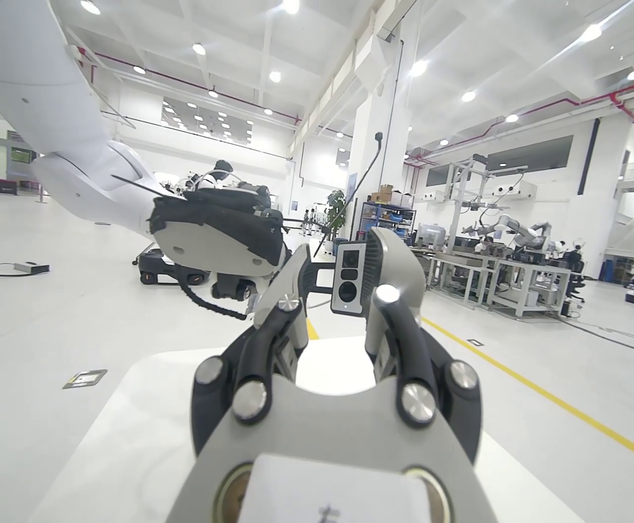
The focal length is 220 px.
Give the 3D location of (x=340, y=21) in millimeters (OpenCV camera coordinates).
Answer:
(78, -4057, 4000)

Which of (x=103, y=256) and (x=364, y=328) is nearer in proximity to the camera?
(x=364, y=328)

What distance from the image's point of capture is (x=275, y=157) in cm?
672.5

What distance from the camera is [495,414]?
4.350 feet

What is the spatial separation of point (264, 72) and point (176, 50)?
5.910 feet

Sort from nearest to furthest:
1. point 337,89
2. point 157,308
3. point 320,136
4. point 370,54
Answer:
point 157,308 < point 370,54 < point 337,89 < point 320,136

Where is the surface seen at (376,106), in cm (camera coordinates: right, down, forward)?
(83.5, -285.6, 452.8)

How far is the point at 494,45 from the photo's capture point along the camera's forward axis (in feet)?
11.450

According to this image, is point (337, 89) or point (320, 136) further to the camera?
point (320, 136)

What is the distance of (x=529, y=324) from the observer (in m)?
2.915

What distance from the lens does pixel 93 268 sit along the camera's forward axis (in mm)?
2510

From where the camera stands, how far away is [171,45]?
4.590 m

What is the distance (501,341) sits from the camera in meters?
2.311

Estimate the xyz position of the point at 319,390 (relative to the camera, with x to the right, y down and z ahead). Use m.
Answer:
(-0.034, 0.289, 0.436)

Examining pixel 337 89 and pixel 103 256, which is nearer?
pixel 103 256

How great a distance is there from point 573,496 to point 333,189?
6564 mm

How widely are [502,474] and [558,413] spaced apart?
1.748 metres

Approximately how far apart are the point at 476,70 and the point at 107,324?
6.209 metres

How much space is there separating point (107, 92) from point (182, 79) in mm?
1743

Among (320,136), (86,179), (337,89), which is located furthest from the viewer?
(320,136)

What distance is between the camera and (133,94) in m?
5.566

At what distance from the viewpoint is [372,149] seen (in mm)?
4659

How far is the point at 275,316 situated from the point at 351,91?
6258 mm
